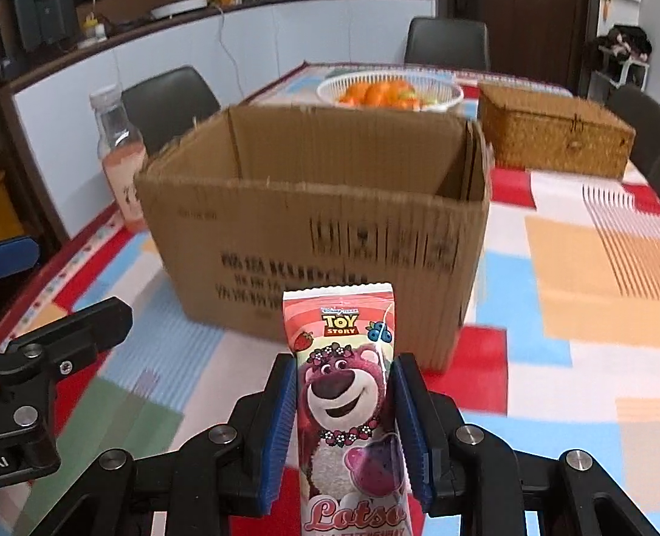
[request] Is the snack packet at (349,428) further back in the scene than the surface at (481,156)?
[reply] no
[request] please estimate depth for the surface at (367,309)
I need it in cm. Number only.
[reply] 12.3
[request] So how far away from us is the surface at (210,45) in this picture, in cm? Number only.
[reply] 132.9
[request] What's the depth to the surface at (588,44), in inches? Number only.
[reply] 59.4
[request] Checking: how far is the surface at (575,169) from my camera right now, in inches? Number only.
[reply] 19.1
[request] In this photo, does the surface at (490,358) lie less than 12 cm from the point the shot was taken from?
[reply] no
